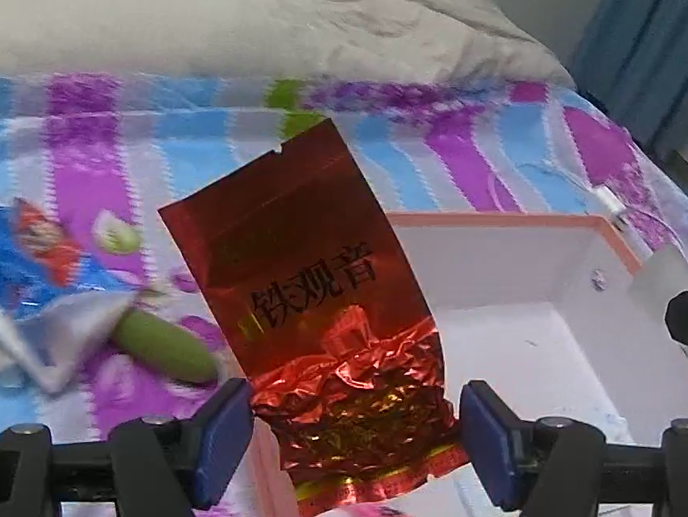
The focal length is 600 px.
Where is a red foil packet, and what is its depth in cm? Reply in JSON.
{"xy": [291, 248], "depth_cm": 14.7}
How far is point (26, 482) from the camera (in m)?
0.072
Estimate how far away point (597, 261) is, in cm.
53.1
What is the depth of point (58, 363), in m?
0.377
